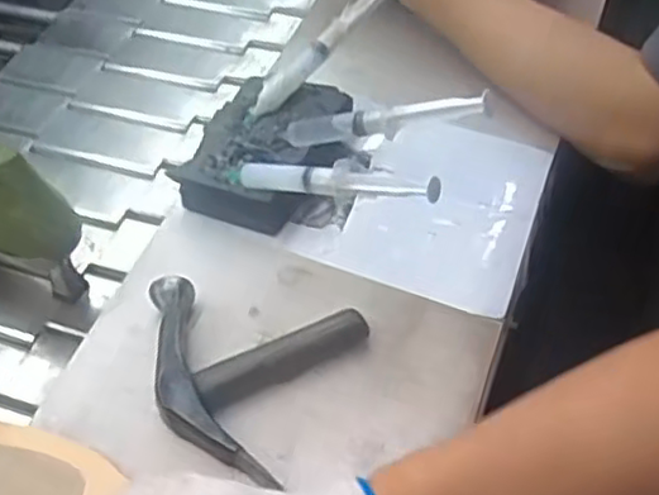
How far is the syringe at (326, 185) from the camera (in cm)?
50.4
